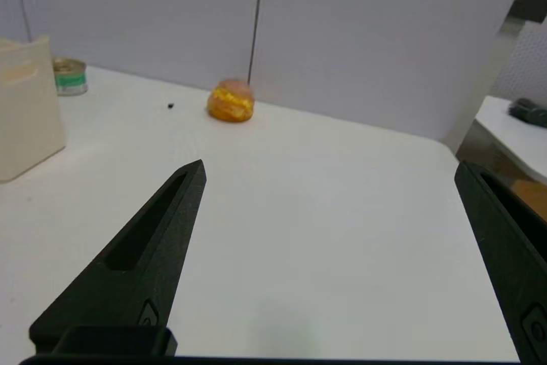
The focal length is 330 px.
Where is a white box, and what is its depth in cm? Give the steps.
Pixel: (10, 116)
Endpoints: (19, 42), (19, 175)
Span in pixels = 175 - 42 = 133 px
Actual span: about 12.8 cm
Depth = focal length * actual span / span in pixels = 330 * 12.8 / 133 = 31.8 cm
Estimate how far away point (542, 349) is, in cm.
7.1
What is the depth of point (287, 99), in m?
0.622
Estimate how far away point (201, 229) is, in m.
0.323
